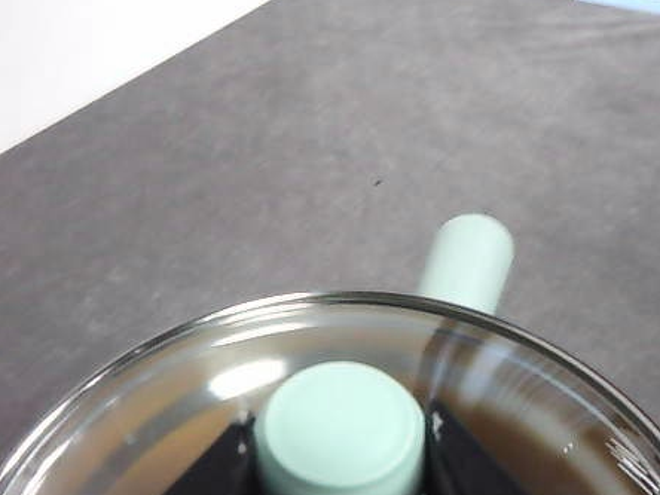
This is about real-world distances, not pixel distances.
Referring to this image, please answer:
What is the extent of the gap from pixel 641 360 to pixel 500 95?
11.28 inches

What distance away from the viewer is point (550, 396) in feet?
0.568

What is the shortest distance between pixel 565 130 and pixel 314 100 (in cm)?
20.9

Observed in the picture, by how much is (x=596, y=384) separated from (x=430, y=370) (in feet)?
0.139

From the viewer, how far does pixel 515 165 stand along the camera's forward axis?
1.623ft

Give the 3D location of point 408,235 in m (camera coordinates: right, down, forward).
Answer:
(0.052, -0.008, 0.444)

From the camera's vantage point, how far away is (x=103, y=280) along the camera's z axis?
0.432m

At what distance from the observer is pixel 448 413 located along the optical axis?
10.9 centimetres

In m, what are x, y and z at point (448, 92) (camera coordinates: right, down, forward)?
(0.101, -0.132, 0.580)

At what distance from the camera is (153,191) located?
0.501 meters

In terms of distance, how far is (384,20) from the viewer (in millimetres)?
699

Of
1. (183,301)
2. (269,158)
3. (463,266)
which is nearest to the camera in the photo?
(463,266)

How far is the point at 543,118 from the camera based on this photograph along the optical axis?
1.768 feet

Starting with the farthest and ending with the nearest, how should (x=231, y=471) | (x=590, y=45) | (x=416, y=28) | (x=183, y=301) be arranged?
(x=416, y=28) → (x=590, y=45) → (x=183, y=301) → (x=231, y=471)

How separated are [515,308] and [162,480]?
26.7 cm

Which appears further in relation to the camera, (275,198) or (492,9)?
(492,9)

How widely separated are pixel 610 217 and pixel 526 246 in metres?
0.063

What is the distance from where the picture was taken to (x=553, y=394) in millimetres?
173

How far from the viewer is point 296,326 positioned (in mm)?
189

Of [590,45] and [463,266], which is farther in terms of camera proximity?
[590,45]

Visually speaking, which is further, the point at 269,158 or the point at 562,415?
the point at 269,158

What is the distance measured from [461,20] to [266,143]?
0.903ft

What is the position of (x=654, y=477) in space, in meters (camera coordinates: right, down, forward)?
(0.076, 0.054, 0.156)
